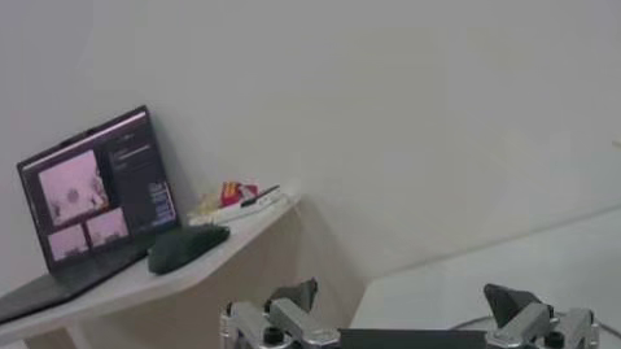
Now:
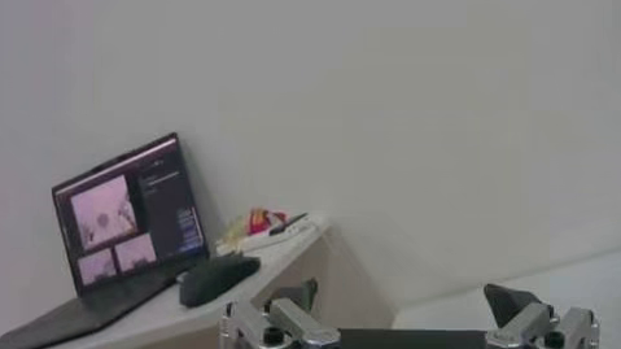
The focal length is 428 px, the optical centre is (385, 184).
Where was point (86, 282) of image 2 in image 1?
[57, 257]
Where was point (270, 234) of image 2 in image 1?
[241, 206]
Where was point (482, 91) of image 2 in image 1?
[450, 64]
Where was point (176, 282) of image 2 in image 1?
[148, 254]
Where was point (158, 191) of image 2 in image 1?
[129, 165]
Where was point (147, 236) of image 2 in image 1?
[118, 211]
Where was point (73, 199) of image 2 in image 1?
[40, 174]
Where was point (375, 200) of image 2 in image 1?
[346, 172]
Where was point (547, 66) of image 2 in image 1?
[513, 39]
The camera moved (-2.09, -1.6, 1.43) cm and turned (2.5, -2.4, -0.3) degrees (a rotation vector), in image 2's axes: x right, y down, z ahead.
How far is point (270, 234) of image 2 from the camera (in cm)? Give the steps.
Match in image 1: (241, 206)
Lens distortion: small
Corrected for the turn = (241, 206) rotated by (-2.5, 2.4, 0.3) degrees = (260, 224)
Shift in x = 260 − 270 = -10 px
Pixels from centre = 260 − 385 = -125 px
Depth = (focal length × move right − pixels from centre × move ahead) / shift = (428 × (-2.09) − (-125) × 1.43) / (-10) = (-894.52 − (-178.75)) / (-10) = -715.77 / (-10) = 71.6 cm
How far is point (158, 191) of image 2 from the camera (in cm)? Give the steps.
Match in image 1: (129, 165)
Lens distortion: small
Corrected for the turn = (129, 165) rotated by (-2.5, 2.4, 0.3) degrees = (153, 183)
Shift in y = 183 − 191 = -8 px, too small to triangulate
Depth by eye ≈ 85.0 cm
